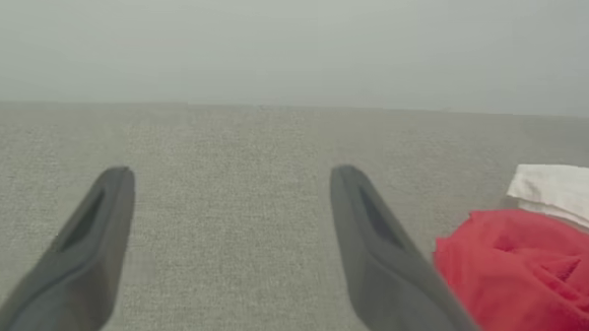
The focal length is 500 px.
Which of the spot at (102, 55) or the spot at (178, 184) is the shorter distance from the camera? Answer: The spot at (178, 184).
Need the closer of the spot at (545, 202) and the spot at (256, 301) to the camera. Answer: The spot at (256, 301).
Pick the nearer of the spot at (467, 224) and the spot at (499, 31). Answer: The spot at (467, 224).
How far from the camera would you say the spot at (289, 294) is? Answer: Around 10.7 in.
